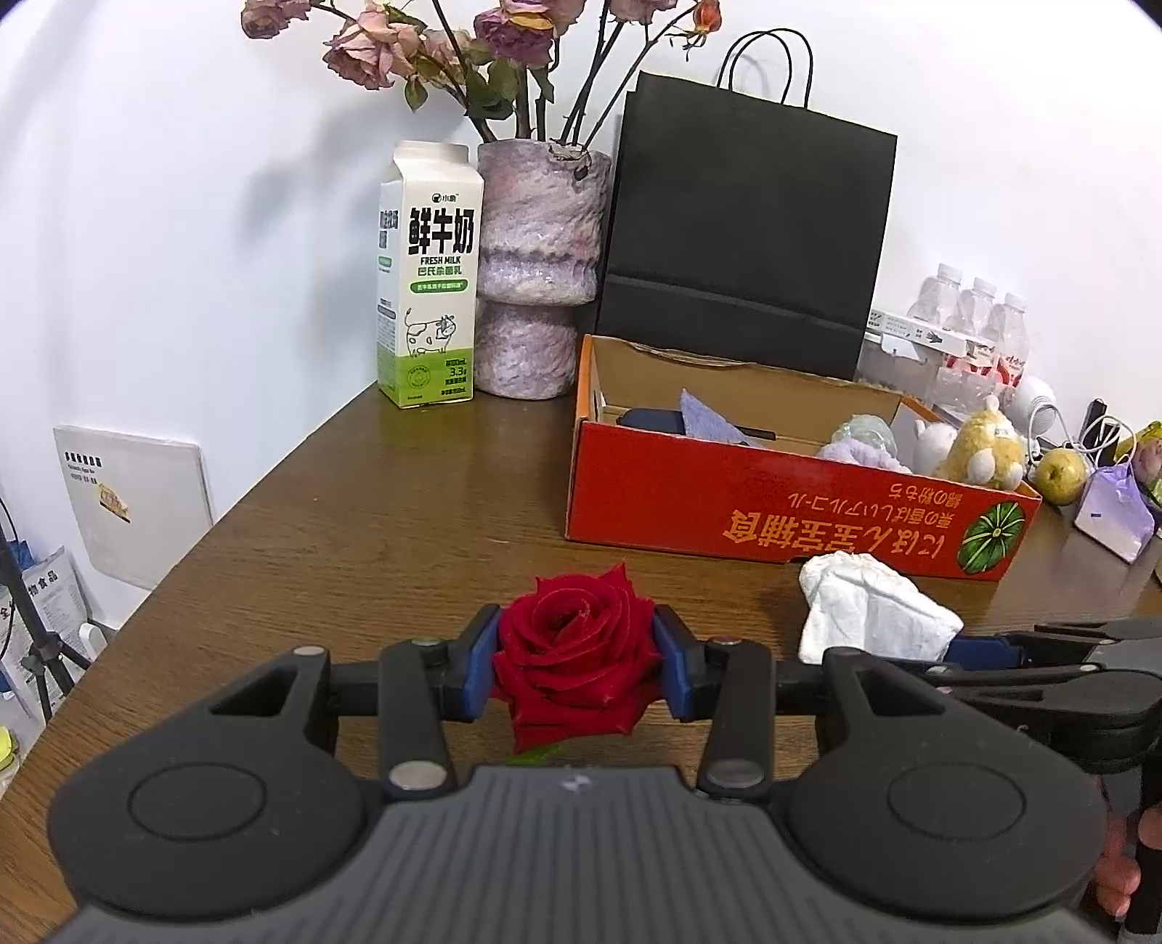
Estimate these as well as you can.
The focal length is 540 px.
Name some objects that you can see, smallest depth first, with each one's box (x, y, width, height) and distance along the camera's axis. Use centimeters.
white cloth: [799, 552, 164, 112]; 21.0 cm
dried pink rose: [323, 0, 99, 89]; 26.8 cm
yellow plush toy: [933, 396, 92, 95]; 27.6 cm
red cardboard box: [566, 336, 474, 245]; 28.0 cm
dried pink rose: [474, 7, 79, 61]; 29.2 cm
dried pink rose: [422, 30, 49, 56]; 36.0 cm
milk carton: [377, 141, 106, 266]; 38.1 cm
stone vase: [474, 139, 137, 260]; 42.7 cm
black paper bag: [596, 73, 300, 305]; 43.0 cm
clear plastic bottle: [983, 293, 47, 111]; 51.4 cm
clear plastic bottle: [906, 263, 56, 62]; 51.8 cm
clear plastic bottle: [933, 278, 63, 135]; 53.5 cm

